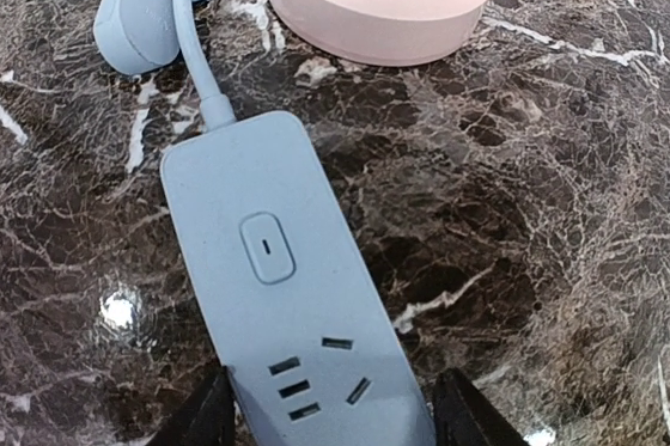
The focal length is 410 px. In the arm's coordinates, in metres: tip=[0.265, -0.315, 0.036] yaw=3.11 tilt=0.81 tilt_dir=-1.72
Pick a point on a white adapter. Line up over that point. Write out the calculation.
White adapter: at (306, 343)
Spot straight below the gripper: (339, 392)
Offset right in the picture ≈ -0.008 m
Offset up in the picture ≈ 0.013 m
Picture right, in the arm's axes = (cos(yaw), sin(yaw)) = (cos(3.11), sin(3.11)) = (-1.000, 0.032)
Picture up, in the arm's axes = (-sin(yaw), cos(yaw)) = (-0.032, -1.000)
Move = offset right * picture right + offset up * picture up = -0.008 * (-1.000, 0.032) + 0.013 * (-0.032, -1.000) = (0.008, -0.013) m
Target = tip + move = (0.265, -0.315) + (0.008, -0.013) = (0.273, -0.328) m
Distance to move = sqrt(0.008^2 + (-0.013)^2) = 0.015 m
Lined up before the move (within 0.02 m)? 0.015 < 0.02, so yes
